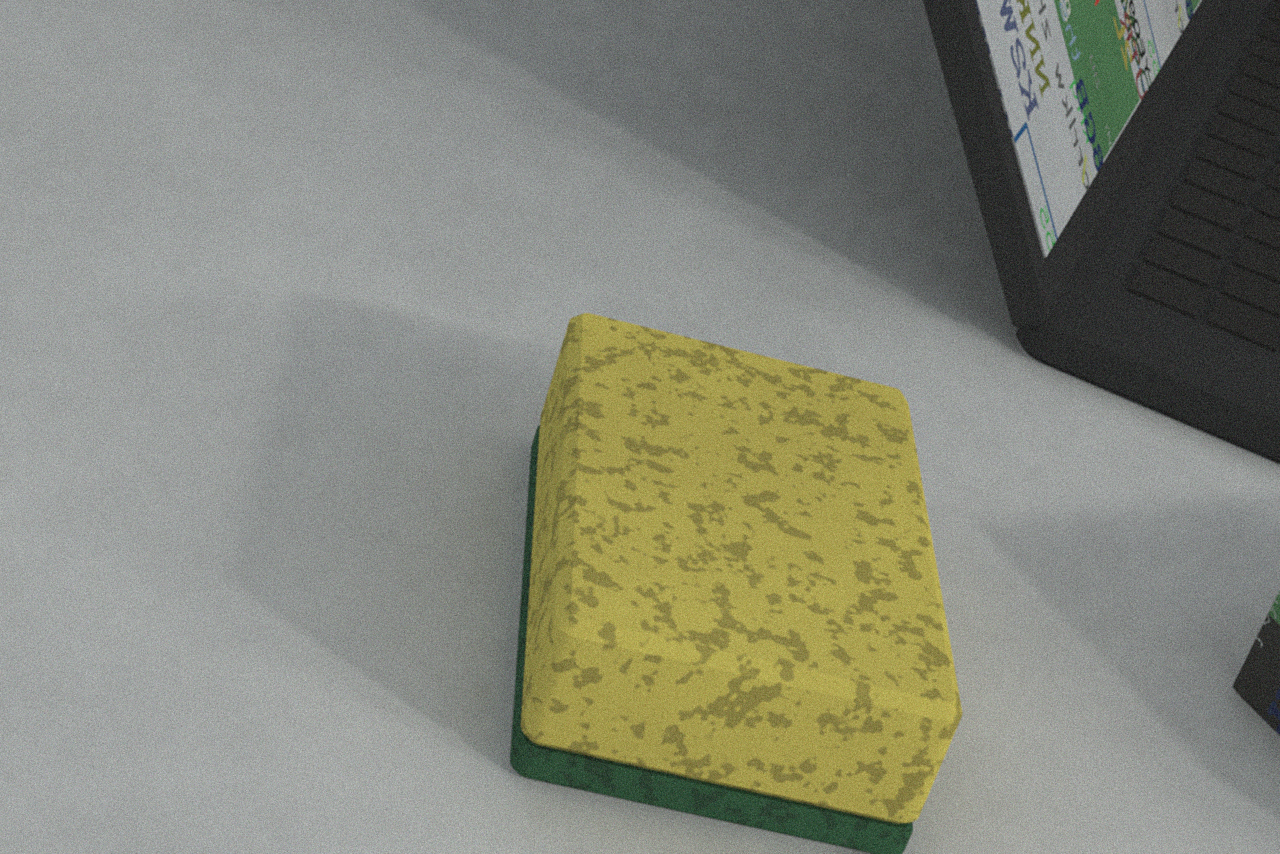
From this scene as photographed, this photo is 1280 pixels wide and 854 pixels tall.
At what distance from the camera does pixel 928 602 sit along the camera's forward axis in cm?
41.3

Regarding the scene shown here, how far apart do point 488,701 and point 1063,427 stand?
0.179m

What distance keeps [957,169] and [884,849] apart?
0.909 ft

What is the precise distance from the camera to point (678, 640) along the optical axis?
1.264ft

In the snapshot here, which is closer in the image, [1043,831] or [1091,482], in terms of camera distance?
[1043,831]

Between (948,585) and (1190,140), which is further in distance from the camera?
(1190,140)

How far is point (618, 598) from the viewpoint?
39.0cm

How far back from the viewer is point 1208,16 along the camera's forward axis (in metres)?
0.752

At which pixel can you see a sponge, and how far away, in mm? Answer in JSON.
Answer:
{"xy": [730, 592], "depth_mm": 400}

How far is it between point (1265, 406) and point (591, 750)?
21.8cm

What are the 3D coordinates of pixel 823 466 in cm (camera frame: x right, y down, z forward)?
(3.1, 0.7, 44.0)

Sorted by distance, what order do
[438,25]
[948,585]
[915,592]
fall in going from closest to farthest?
[915,592] → [948,585] → [438,25]

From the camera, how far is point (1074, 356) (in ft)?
1.840

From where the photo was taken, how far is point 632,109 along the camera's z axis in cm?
62.1

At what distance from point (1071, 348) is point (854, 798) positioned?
188 millimetres

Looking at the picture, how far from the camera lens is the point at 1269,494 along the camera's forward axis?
544 mm

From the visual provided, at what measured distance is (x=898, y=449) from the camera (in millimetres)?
453

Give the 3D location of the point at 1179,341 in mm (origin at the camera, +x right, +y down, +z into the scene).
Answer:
(118, -19, 566)
